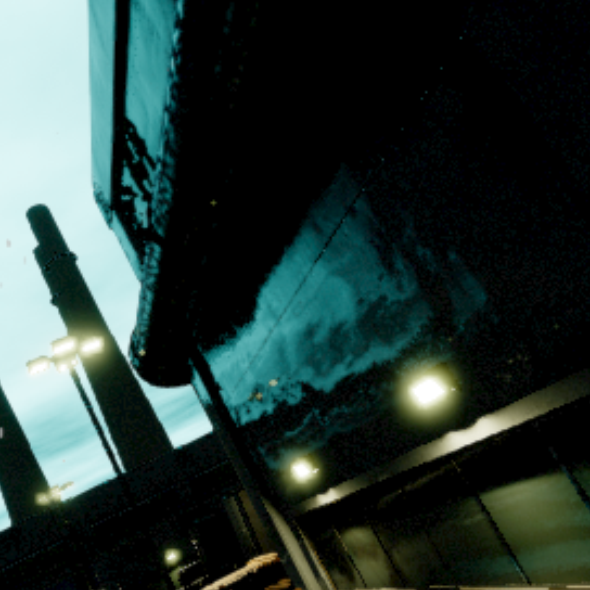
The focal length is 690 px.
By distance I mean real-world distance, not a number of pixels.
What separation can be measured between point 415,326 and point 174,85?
3202mm

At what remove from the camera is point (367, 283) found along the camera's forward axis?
290 inches

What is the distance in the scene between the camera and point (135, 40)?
1049 centimetres

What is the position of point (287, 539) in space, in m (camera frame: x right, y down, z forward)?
(-0.23, 4.61, 12.99)

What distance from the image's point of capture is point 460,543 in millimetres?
8002

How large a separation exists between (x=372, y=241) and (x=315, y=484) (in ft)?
17.3

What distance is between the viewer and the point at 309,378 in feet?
31.5

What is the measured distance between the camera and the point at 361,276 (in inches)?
293

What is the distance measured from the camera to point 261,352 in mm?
10843

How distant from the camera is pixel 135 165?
1275cm

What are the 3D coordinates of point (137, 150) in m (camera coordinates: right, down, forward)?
(-2.91, -2.59, 12.36)

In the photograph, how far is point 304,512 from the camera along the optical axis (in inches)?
478

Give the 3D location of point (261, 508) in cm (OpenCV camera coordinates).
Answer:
(-74, 421, 1350)

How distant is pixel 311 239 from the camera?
8070 millimetres

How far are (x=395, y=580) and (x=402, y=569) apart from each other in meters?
0.45

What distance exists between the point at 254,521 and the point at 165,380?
13190 mm

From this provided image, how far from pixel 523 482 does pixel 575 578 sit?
909mm

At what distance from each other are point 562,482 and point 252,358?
594 cm
